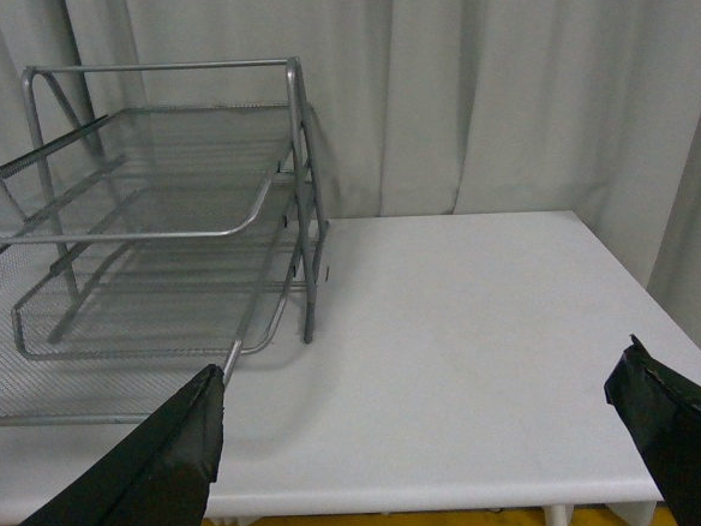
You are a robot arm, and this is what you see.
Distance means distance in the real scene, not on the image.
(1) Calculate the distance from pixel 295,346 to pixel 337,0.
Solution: 42.2 cm.
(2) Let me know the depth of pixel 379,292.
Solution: 58.9 cm.
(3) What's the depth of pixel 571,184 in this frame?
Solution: 72.2 cm.
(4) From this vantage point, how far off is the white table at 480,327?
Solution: 52.4 cm.
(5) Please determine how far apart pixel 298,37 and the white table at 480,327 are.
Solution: 42.5 cm.
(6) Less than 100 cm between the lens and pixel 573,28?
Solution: Yes.
